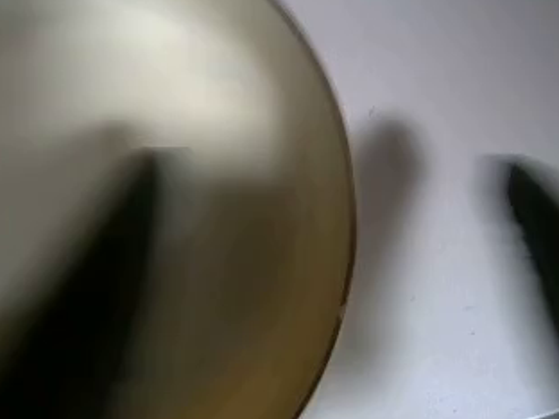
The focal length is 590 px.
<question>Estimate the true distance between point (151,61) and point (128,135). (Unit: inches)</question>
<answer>About 1.0 in</answer>
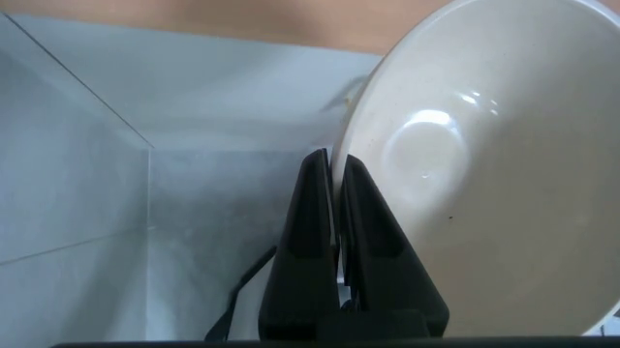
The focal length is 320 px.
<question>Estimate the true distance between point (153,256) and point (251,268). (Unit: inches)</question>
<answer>About 10.6 in</answer>
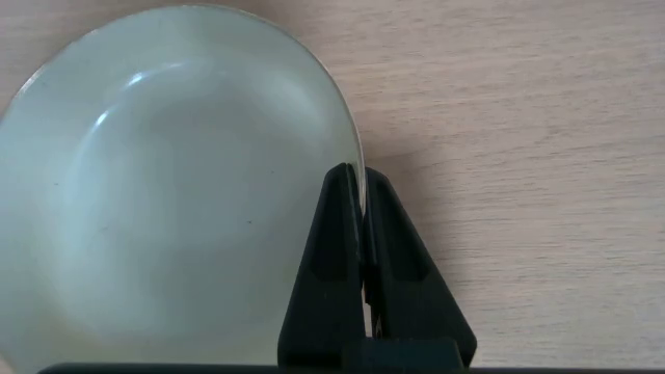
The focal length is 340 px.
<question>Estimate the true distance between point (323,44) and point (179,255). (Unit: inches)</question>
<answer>About 4.4 in</answer>
